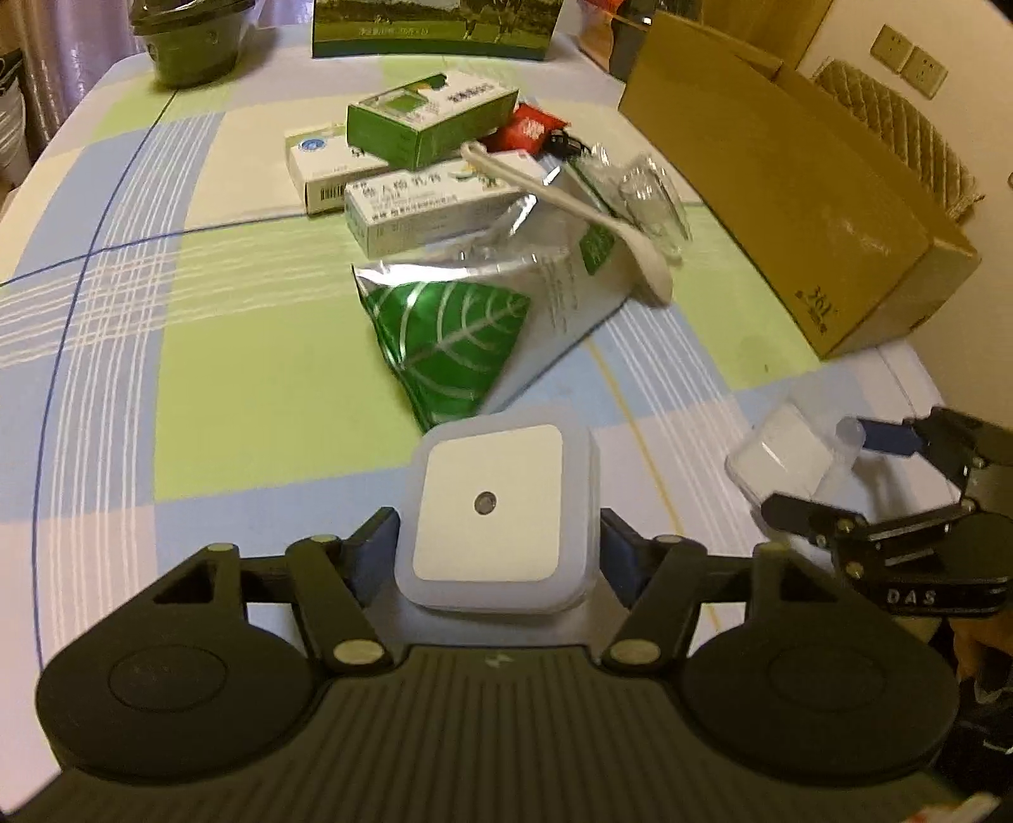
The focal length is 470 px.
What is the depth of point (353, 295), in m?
0.230
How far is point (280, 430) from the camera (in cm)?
18.5
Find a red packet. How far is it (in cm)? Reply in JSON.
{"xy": [529, 126], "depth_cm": 31.0}
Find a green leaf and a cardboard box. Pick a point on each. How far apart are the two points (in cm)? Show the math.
Green leaf: pixel (448, 338), depth ≈ 18.7 cm
Cardboard box: pixel (409, 124), depth ≈ 22.8 cm
Offset in the image plane ≈ 13.3 cm
Depth offset = 22.8 - 18.7 = 4.1 cm
Distance = √(offset in the image plane² + depth offset²) = √(13.3² + 4.1²) = 13.9 cm
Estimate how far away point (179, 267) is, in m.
0.215
